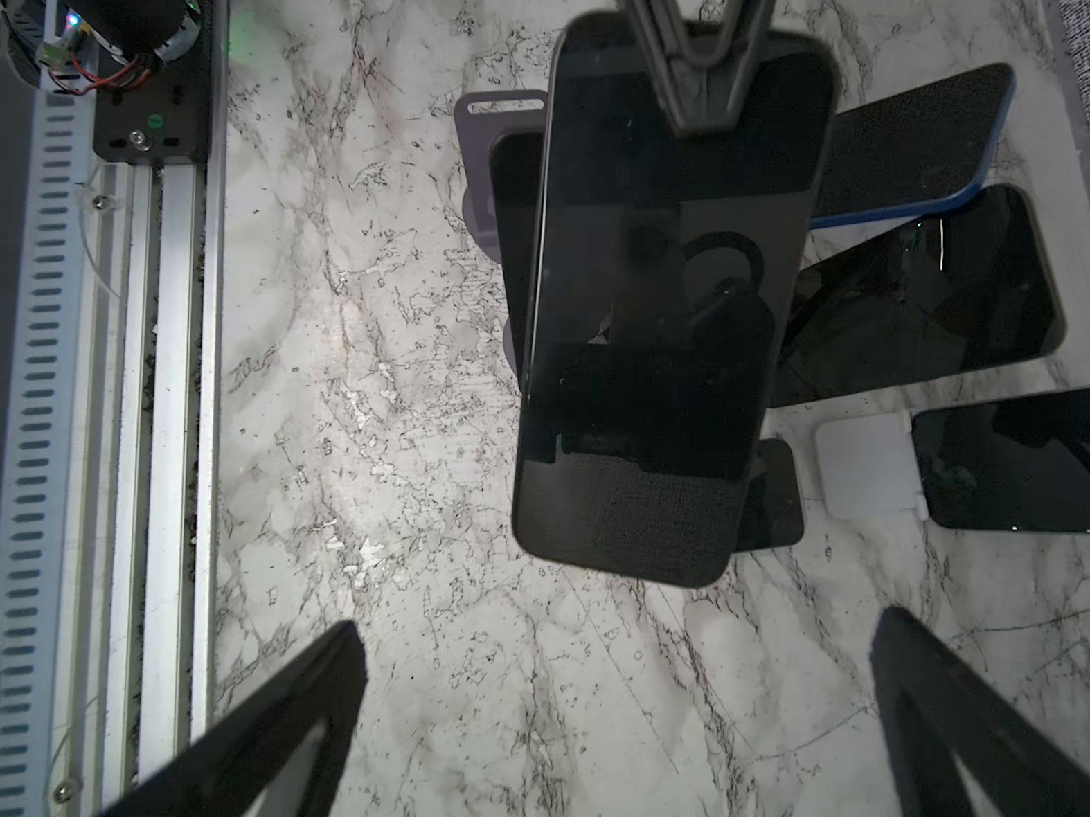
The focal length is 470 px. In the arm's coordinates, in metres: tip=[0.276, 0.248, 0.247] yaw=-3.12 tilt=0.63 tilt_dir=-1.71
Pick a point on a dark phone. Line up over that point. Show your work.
Dark phone: at (932, 302)
Where the gripper would land: (549, 517)
Error right in the picture ≈ 0.172 m
Error up in the picture ≈ 0.104 m
Picture right, in the arm's axes = (cos(yaw), sin(yaw)) = (cos(-3.12), sin(-3.12)) = (-1.000, -0.022)
Picture up, in the arm's axes = (-sin(yaw), cos(yaw)) = (0.022, -1.000)
Move = error right × picture right + error up × picture up = 0.172 × (-1.000, -0.022) + 0.104 × (0.022, -1.000) = (-0.170, -0.108) m
Target = tip + move = (0.276, 0.248) + (-0.170, -0.108) = (0.106, 0.140) m
Length of the move = √((-0.170)² + (-0.108)²) = 0.201 m
Lined up to begin with (within 0.02 m)? 0.201 ≥ 0.02, so no
